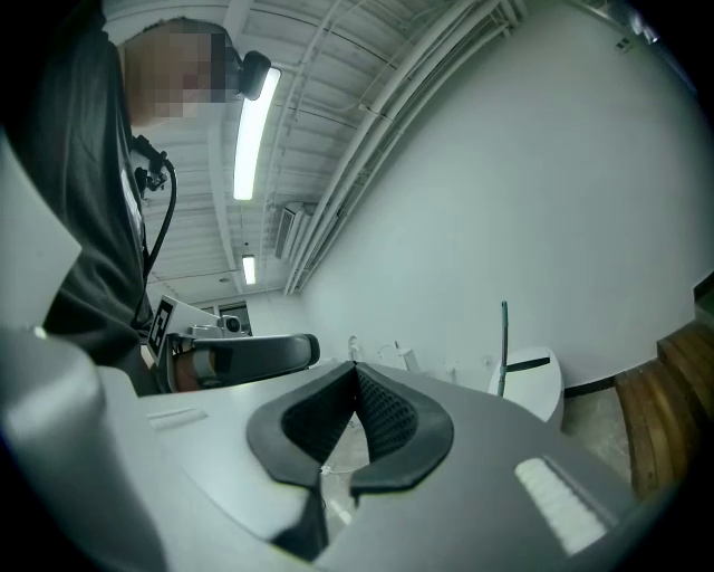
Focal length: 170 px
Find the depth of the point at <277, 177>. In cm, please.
I'd estimate 159.1 cm.
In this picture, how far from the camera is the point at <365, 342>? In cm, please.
Roughly 227.9 cm.
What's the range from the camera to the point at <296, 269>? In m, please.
About 3.160 m from the camera.
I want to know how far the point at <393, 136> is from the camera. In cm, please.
Close to 126.1 cm.
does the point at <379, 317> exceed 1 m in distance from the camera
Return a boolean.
true
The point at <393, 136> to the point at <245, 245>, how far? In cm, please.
They're about 254.5 cm apart.
